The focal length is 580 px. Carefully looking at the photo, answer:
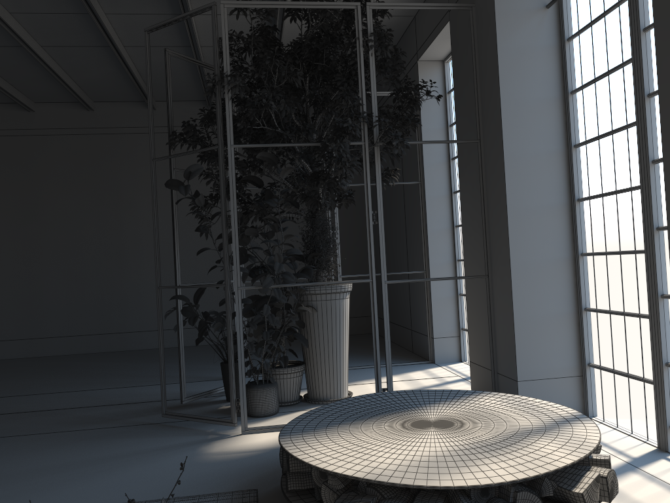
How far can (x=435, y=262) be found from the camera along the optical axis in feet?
23.6

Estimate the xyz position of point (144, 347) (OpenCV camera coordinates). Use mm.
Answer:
(-3302, 1659, 10045)

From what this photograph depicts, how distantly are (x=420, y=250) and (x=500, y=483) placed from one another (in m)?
5.27

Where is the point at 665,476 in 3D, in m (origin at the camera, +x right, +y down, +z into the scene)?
(1.84, 1.25, 3.23)

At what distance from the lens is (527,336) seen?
446 cm

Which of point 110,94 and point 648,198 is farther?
point 110,94

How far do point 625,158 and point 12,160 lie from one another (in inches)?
376

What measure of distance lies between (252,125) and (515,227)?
222 centimetres

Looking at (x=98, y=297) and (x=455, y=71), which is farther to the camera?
(x=98, y=297)

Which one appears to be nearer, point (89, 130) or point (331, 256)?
point (331, 256)

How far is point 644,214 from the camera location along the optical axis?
3709mm

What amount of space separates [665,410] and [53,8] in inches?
277

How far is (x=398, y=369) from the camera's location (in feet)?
22.7

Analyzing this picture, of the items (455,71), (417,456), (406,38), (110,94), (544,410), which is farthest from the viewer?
(110,94)

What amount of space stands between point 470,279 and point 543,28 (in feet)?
7.14

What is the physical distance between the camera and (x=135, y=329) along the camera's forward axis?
10034 mm

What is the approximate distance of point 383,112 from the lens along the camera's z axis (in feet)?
17.9

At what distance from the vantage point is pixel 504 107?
4.49 meters

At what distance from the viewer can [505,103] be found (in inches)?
177

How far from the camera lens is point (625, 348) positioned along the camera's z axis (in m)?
4.03

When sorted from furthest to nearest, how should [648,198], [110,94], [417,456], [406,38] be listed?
1. [110,94]
2. [406,38]
3. [648,198]
4. [417,456]

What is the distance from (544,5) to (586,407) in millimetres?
3149

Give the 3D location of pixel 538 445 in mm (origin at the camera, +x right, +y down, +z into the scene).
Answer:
(963, 913, 2741)
